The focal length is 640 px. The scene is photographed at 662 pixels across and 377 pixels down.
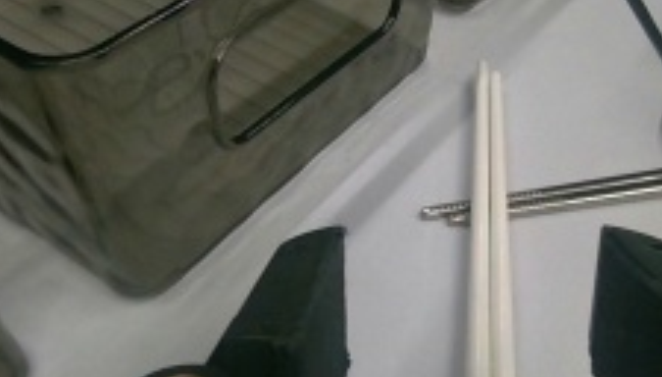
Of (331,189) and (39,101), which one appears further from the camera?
(331,189)

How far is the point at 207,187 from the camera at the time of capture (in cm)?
17.3

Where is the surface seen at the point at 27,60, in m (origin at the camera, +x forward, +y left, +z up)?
(0.124, 0.053, 0.022)

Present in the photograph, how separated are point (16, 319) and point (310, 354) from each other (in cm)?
12.4

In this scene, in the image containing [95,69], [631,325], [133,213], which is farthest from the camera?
[133,213]

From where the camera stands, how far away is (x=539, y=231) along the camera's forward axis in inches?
7.79

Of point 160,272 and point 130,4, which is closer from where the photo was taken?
point 160,272

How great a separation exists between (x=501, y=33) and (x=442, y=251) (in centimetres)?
12.5

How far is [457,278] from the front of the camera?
18.4 centimetres

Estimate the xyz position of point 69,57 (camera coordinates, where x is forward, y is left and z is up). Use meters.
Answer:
(0.123, 0.046, 0.023)

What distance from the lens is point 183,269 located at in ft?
0.592

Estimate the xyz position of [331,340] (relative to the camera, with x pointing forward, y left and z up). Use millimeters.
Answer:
(92, 0, -22)

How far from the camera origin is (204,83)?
153mm

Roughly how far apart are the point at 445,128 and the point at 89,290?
0.417 feet

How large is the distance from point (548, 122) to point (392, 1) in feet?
0.242

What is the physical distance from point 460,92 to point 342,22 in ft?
0.186

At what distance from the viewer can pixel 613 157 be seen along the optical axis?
22.2cm

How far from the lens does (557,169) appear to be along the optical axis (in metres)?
0.216

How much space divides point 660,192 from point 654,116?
0.045 m

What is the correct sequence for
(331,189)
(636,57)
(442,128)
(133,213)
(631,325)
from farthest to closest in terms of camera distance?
1. (636,57)
2. (442,128)
3. (331,189)
4. (133,213)
5. (631,325)

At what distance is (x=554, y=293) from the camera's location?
0.181 meters

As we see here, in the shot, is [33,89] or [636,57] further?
[636,57]

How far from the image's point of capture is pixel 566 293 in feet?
0.595
